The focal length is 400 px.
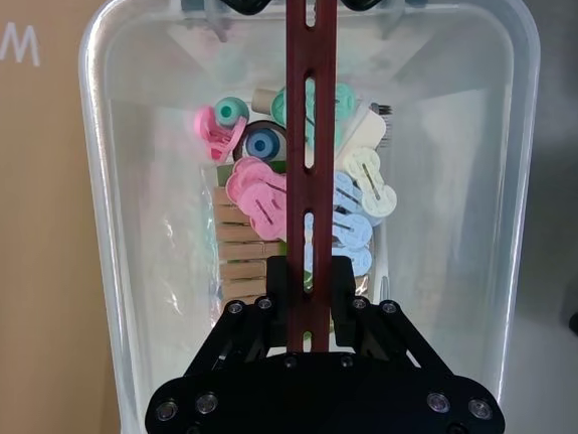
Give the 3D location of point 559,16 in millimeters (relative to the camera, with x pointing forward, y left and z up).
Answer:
(851, -572, 423)

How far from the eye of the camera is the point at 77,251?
0.426m

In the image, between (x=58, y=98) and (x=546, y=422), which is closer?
(x=58, y=98)

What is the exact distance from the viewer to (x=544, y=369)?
1060mm

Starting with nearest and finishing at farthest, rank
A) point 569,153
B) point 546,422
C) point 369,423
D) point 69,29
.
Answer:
1. point 369,423
2. point 69,29
3. point 569,153
4. point 546,422

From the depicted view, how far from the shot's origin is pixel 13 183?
41.4 cm

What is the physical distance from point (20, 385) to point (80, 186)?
24.5cm

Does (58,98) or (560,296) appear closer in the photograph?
(58,98)

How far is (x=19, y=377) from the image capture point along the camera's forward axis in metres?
0.441

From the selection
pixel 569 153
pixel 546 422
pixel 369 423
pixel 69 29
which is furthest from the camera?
pixel 546 422

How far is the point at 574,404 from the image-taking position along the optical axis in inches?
42.78

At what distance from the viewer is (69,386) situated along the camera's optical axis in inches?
17.45

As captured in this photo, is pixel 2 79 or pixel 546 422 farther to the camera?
pixel 546 422

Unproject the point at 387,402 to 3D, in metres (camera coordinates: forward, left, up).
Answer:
(0.108, -0.027, -0.051)

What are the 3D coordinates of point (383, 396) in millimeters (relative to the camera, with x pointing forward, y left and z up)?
(110, -27, -50)

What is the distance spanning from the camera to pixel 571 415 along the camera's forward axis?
1096 millimetres

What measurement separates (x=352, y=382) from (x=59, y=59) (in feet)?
1.419

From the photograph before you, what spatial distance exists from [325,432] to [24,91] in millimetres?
452

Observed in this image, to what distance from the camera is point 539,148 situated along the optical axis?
3.004ft

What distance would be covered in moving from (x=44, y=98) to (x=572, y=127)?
1.028 metres

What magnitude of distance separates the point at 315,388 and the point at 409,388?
0.089 feet

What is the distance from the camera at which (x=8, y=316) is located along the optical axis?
1.420 feet
